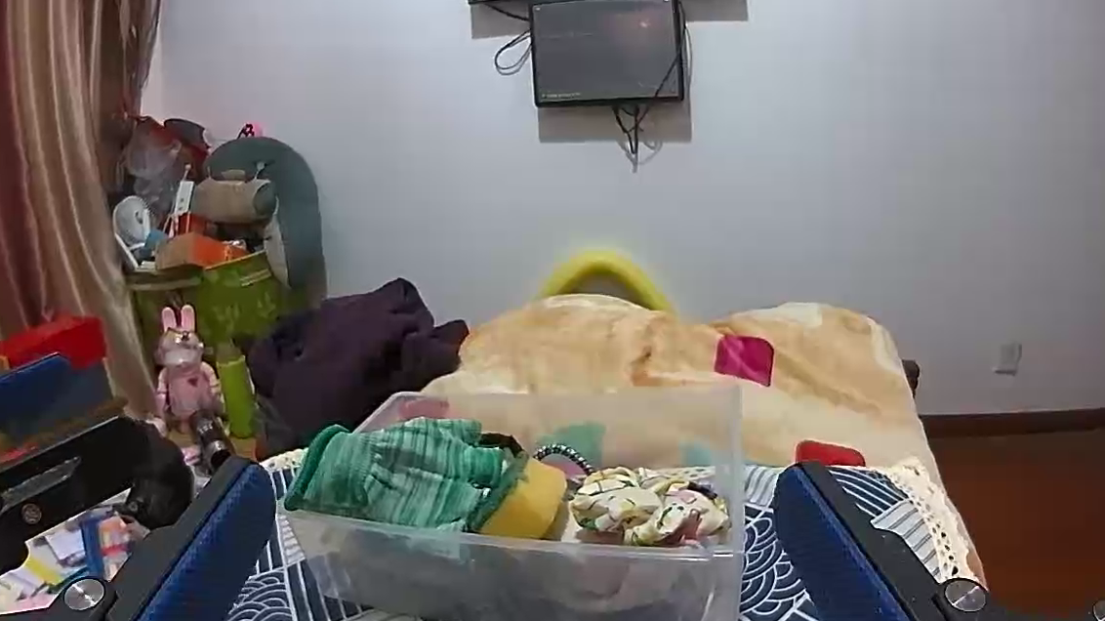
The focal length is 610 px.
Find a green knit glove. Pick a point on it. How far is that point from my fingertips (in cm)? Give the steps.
Where the fingertips would meet: at (524, 469), depth ≈ 12.9 cm
Green knit glove: at (427, 475), depth ≈ 31.0 cm
Forward = object depth - fingertip depth = 31.0 - 12.9 = 18.1 cm
Right of the fingertips ≈ -5.0 cm
Down from the fingertips ≈ 5.5 cm
Distance = sqrt(forward^2 + right^2 + down^2) = sqrt(18.1^2 + (-5.0)^2 + 5.5^2) = 19.6 cm
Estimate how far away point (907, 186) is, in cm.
136.1
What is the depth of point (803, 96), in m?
1.389
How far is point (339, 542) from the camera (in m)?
0.307
